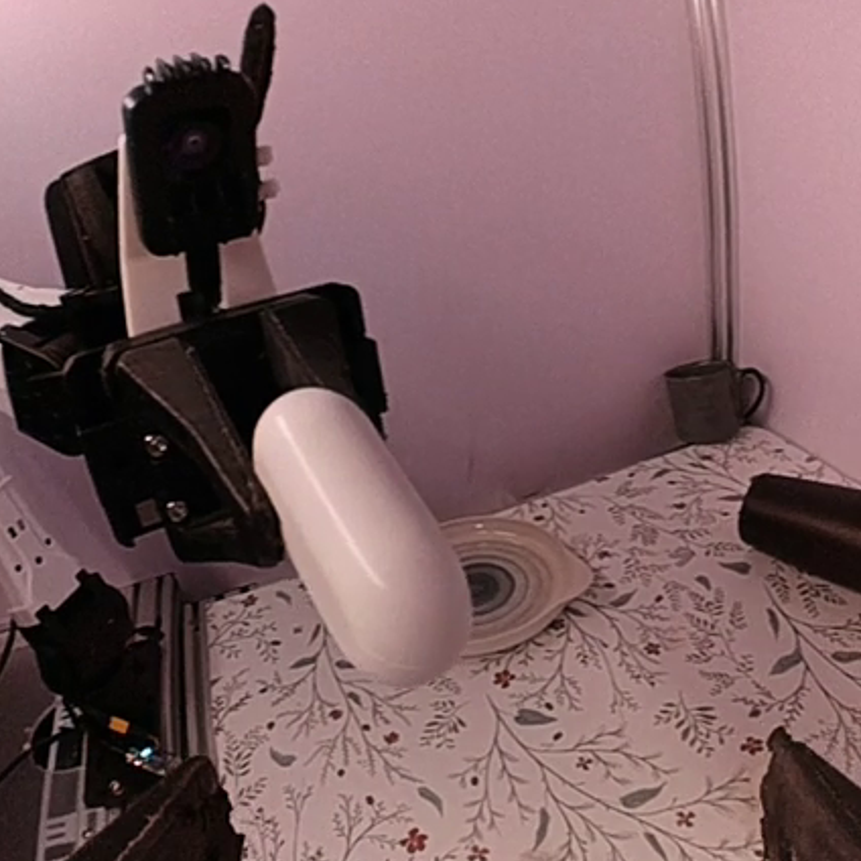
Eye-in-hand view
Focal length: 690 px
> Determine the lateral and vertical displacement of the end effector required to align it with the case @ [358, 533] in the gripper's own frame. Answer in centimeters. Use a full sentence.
Aligning the claw with the case @ [358, 533] in the gripper frame takes 2.4 cm to the left and 2.1 cm up.
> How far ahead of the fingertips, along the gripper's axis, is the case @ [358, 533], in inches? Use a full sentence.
Ignoring sideways offset, the case @ [358, 533] is ahead of the fingertips along the tool axis by 1.5 in.
